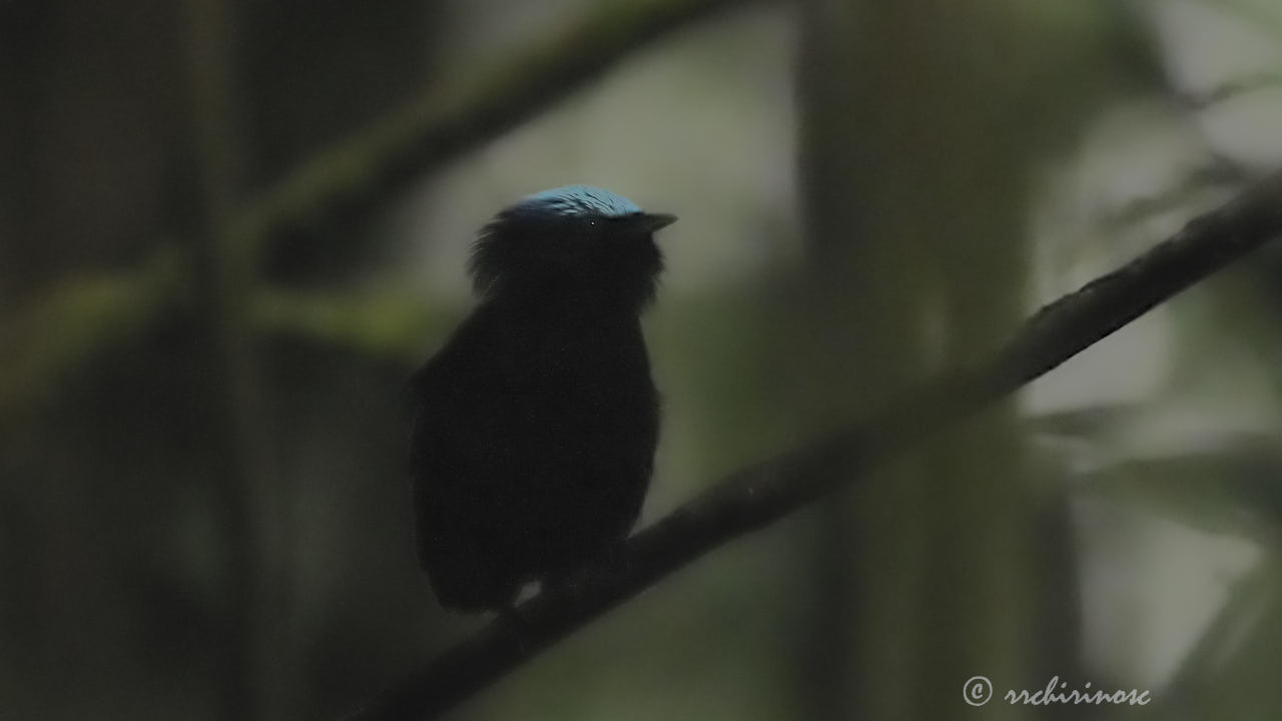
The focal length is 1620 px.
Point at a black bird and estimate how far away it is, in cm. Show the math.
Position in the image: (537, 401)
Endpoints: (484, 608), (595, 188)
Apparent span = √((595 − 484)² + (608 − 188)²) = 434 px
Physical span ≈ 7.7 cm
Distance = focal length × physical span ÷ apparent span = 1620 × 7.7 ÷ 434 = 28.7 cm
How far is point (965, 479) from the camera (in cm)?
28.8
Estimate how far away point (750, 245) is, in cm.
29.9
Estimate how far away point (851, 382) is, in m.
0.295
